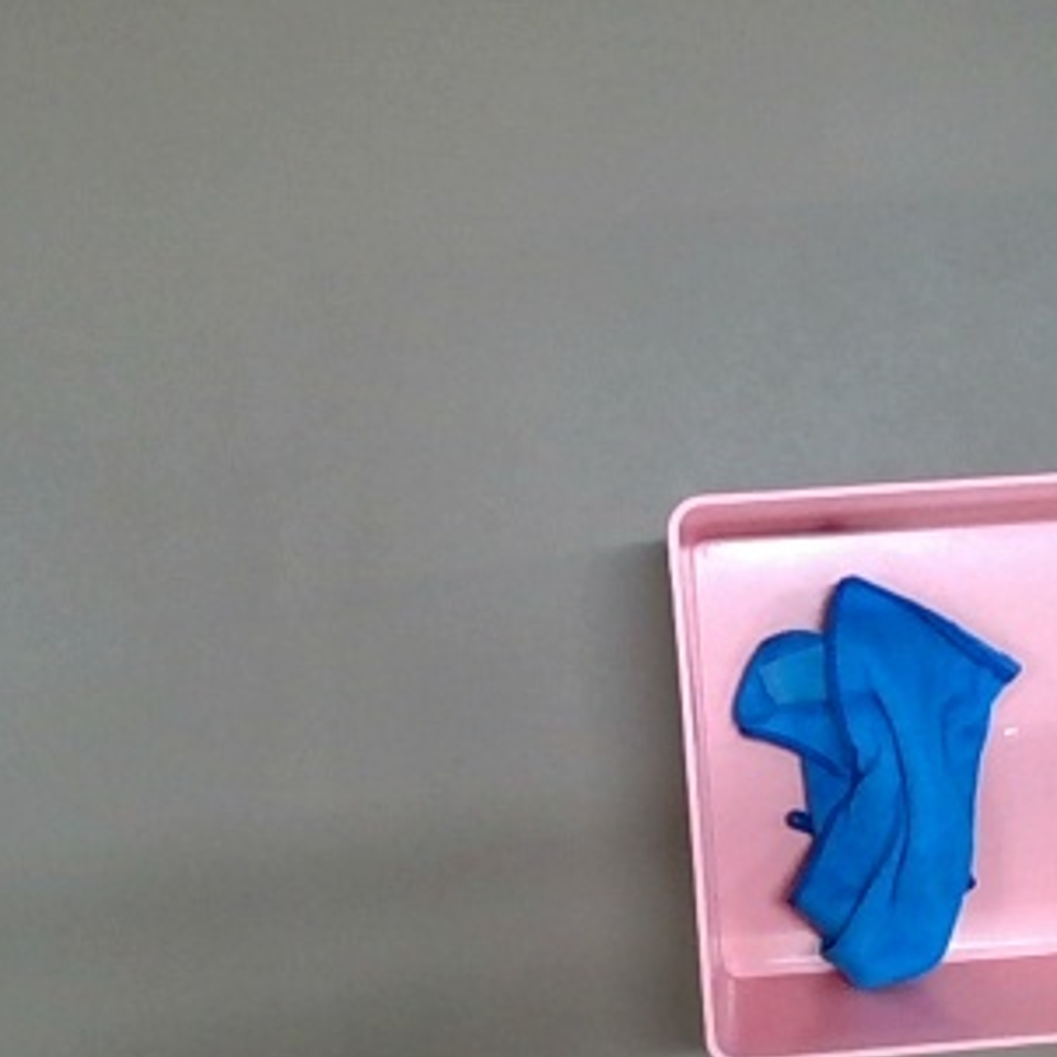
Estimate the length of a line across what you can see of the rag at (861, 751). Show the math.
True size: about 17.1 cm
Edges: (820, 946), (895, 594)
Apparent size = sqrt((895 - 820)^2 + (946 - 594)^2) = 360 px
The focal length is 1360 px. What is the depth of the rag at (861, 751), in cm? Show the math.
Distance from the camera = focal length * true size / apparent size = 1360 * 17.1 / 360 = 64.6 cm
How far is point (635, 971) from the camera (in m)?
0.666
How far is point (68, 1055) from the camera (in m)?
0.664
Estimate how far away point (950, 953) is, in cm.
67.1
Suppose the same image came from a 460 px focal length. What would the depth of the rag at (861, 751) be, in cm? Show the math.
Distance from the camera = focal length * true size / apparent size = 460 * 17.1 / 360 = 21.9 cm
